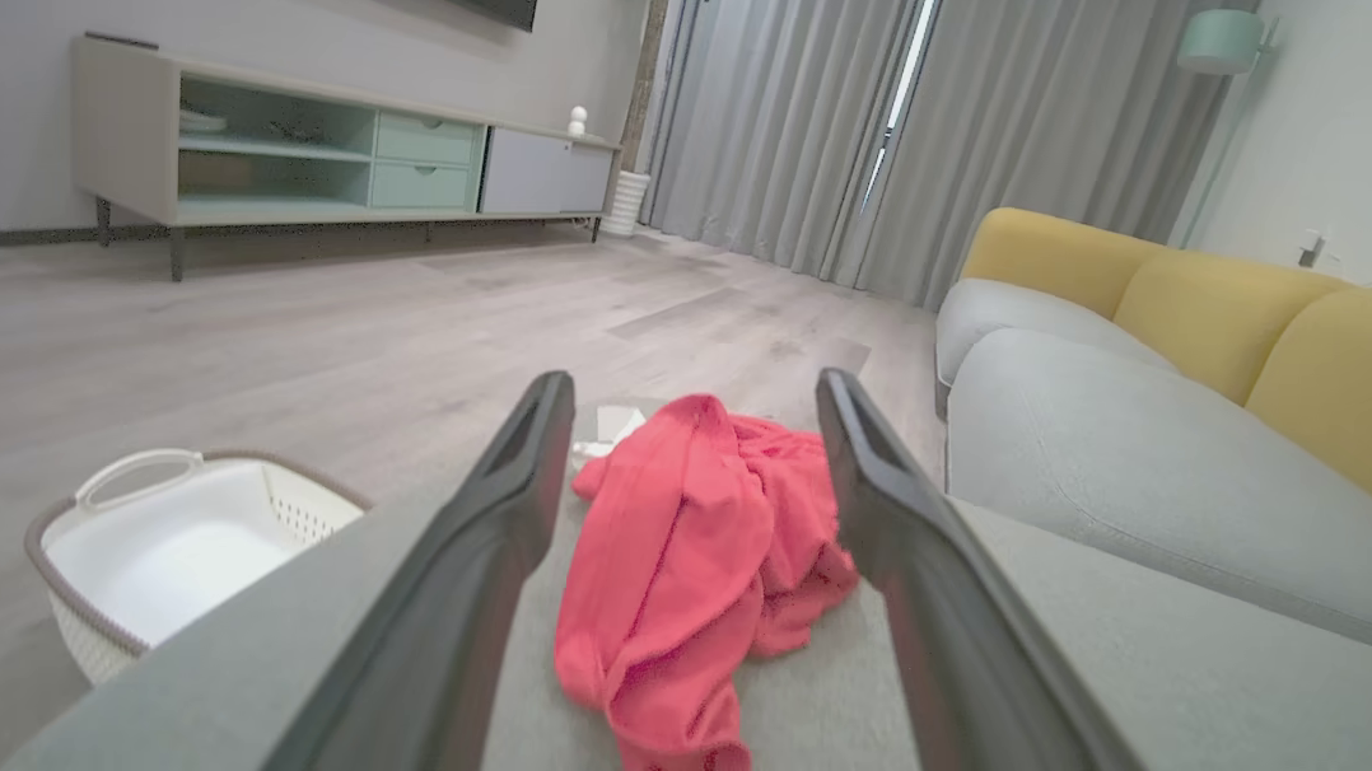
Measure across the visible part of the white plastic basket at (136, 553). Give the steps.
Actual size ≈ 25.9 cm
Edges: (53, 607), (281, 460)
Apparent size = √((281 - 53)² + (607 - 460)²) = 271 px
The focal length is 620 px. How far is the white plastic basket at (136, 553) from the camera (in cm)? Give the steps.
Depth = focal length × actual size / apparent size = 620 × 25.9 / 271 = 59.3 cm
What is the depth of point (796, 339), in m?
2.300
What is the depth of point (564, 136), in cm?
253.7
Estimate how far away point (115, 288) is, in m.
1.342
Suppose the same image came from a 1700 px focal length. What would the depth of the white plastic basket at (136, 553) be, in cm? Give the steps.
Depth = focal length × actual size / apparent size = 1700 × 25.9 / 271 = 162.5 cm
